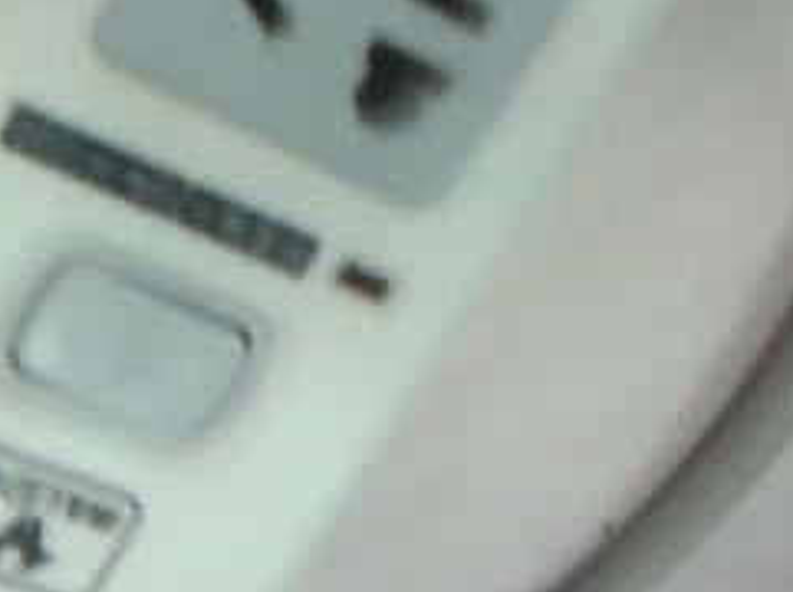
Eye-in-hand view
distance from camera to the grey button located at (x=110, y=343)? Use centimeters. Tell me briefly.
Looking through the camera, the grey button located at (x=110, y=343) is about 12.9 cm away.
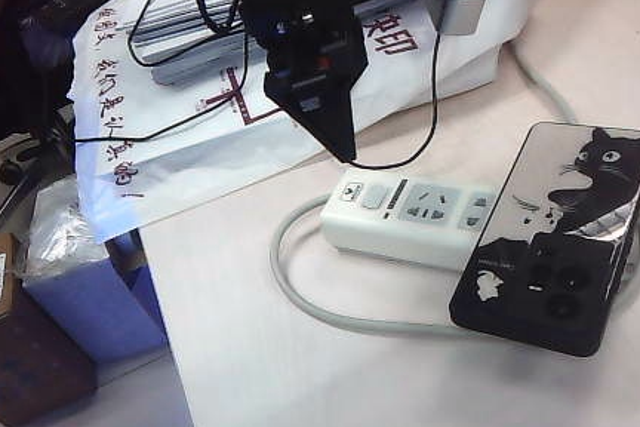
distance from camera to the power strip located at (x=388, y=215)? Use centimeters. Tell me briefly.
Looking through the camera, the power strip located at (x=388, y=215) is about 45.3 cm away.
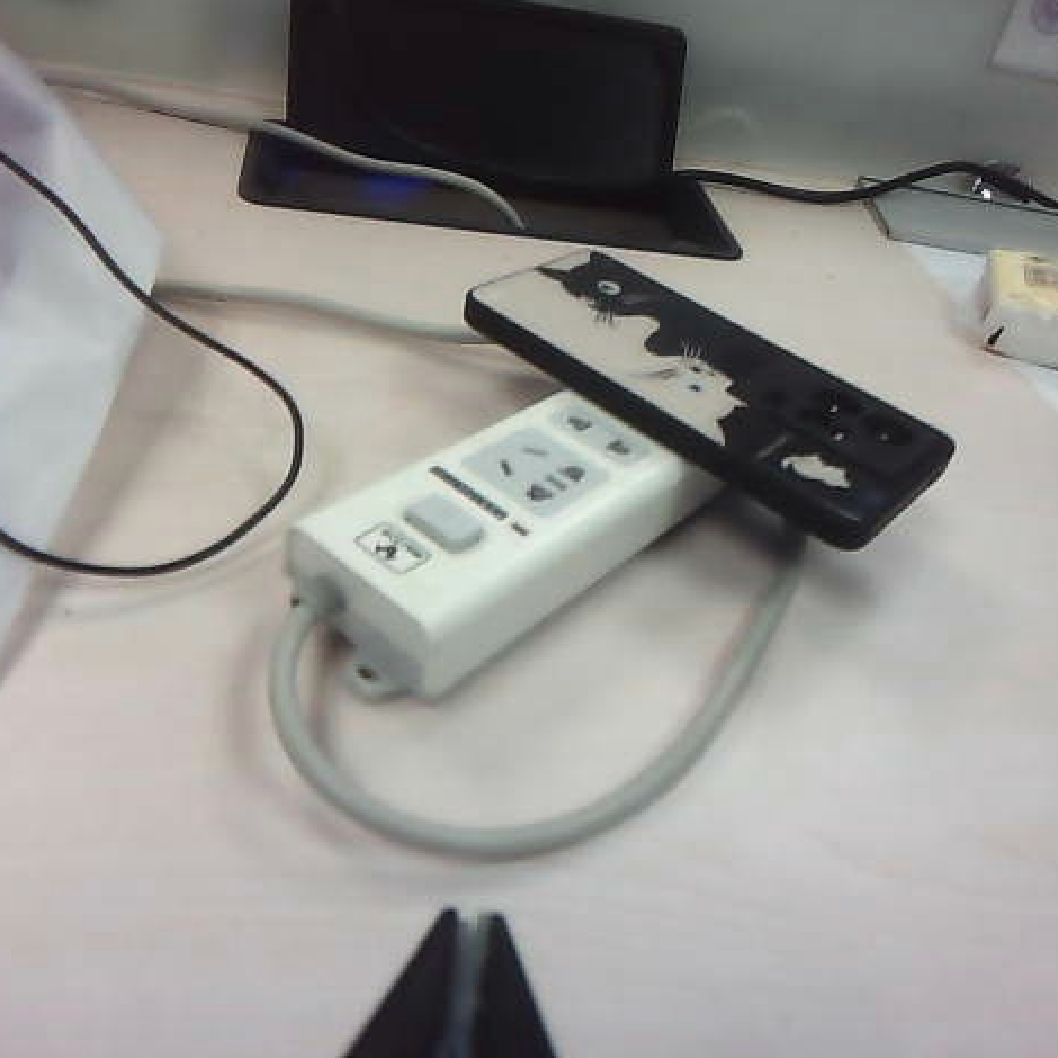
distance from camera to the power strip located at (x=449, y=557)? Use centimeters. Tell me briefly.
Looking through the camera, the power strip located at (x=449, y=557) is about 27.6 cm away.
